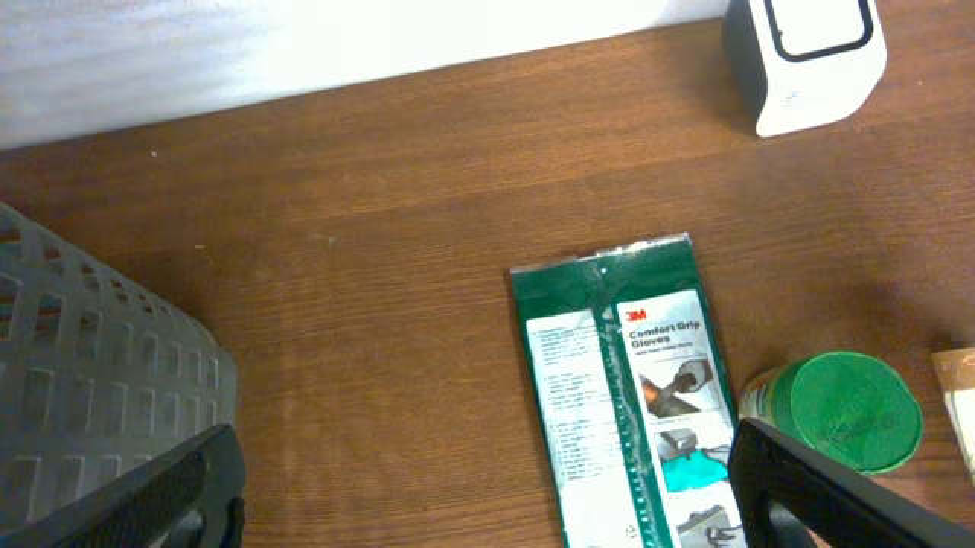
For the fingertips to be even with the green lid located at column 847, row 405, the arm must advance 142 mm.
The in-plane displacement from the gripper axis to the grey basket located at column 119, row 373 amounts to 195 mm to the left and 89 mm down.
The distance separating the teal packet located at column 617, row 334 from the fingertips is 290 mm.
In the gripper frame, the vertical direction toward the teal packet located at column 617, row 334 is down.
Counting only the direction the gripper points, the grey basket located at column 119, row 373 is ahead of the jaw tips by 138 mm.
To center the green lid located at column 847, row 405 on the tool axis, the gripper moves 200 mm to the right and 112 mm down.
